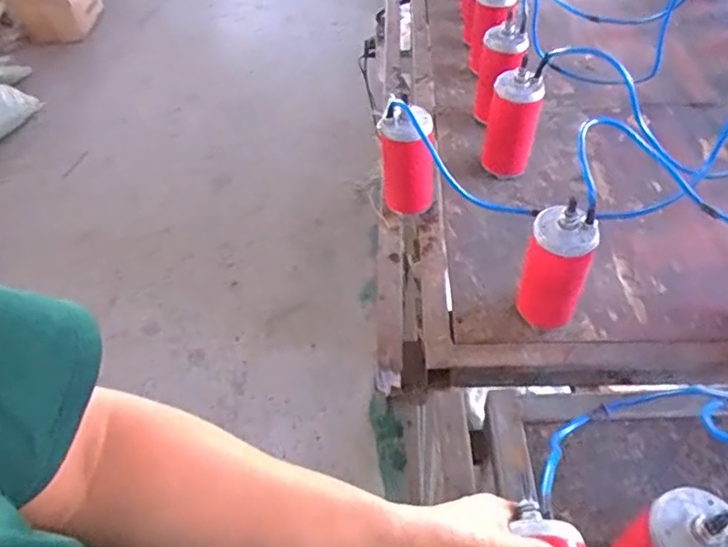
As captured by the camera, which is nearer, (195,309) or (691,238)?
(691,238)

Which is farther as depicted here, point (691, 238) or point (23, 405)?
point (691, 238)

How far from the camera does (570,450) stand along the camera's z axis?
2.263ft

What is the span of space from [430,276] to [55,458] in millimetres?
575

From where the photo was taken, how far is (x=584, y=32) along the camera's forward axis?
117.6 cm

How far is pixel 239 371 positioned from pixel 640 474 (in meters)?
1.209

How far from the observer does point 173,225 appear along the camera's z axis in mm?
2005

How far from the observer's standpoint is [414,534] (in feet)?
1.407

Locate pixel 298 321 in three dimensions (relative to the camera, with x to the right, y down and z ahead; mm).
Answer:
(-191, 137, 1755)

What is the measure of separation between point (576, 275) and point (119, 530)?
0.535m

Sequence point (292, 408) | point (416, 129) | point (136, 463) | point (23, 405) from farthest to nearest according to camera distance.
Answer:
point (292, 408), point (416, 129), point (136, 463), point (23, 405)

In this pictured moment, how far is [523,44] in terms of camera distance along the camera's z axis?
93.3 cm

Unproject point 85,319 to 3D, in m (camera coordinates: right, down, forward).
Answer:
(-0.171, 0.027, 0.369)

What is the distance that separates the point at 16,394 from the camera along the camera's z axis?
0.326 metres

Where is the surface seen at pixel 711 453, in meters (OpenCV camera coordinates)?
(0.395, 0.203, 0.668)

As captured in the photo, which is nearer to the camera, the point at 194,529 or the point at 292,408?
the point at 194,529

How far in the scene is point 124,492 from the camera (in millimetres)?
399

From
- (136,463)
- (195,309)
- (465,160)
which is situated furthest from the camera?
(195,309)

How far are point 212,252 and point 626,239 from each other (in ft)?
4.532

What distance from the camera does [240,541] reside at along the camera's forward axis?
0.426 meters

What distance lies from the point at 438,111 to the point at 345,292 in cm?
80.2

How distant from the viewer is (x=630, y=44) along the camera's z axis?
116.3cm

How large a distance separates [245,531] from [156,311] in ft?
4.825
